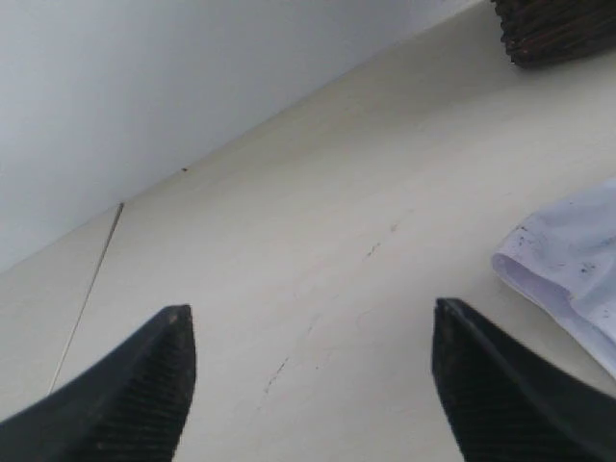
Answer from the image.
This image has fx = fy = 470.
How far laterally do the gripper fingers have to travel to be aligned with the cloth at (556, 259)? Roughly is fine.

Right by 0.15 m

Question for the scene: gripper goes 0.09 m ahead in its facing direction — is the cloth still beyond it? Answer yes or no.

Yes

